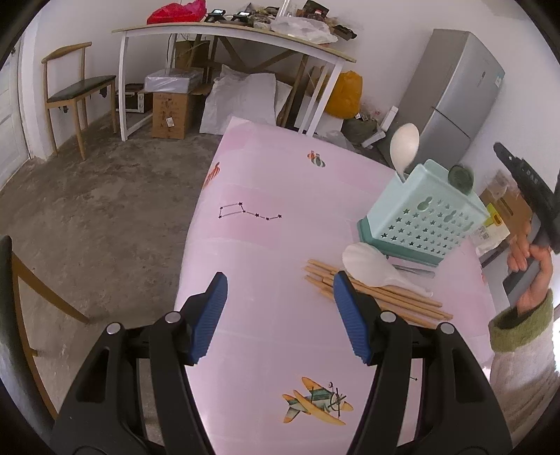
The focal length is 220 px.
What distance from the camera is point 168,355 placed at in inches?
2.05

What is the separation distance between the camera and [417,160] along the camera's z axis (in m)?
1.572

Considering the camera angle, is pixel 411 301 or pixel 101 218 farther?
pixel 101 218

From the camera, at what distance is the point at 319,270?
24.0 centimetres

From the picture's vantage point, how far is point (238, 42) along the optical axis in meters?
1.404

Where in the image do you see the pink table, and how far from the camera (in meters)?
[265, 245], 0.241 meters

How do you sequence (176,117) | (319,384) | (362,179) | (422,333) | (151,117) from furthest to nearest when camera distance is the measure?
(151,117)
(176,117)
(362,179)
(319,384)
(422,333)

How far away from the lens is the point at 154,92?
895 millimetres

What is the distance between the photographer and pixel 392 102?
1714 millimetres

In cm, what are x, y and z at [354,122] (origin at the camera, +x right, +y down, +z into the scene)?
(62.4, -85.7, 162.8)

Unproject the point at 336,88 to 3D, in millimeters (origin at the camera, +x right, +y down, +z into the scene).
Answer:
(413, -1013, 1352)

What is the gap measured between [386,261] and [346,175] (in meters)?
0.214

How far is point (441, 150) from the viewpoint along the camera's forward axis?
1.449 metres

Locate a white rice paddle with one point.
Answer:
[370,265]

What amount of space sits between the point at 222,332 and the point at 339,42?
2.203 meters

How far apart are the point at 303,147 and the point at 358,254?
27.2 cm

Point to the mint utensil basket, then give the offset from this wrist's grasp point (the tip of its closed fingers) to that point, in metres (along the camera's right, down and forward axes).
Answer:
(424, 217), offset (0.186, -0.042, 0.106)

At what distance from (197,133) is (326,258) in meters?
1.313

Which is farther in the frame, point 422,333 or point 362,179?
point 362,179

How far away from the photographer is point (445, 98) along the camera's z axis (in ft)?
3.636

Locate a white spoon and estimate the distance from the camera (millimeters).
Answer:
(404, 147), 209 millimeters
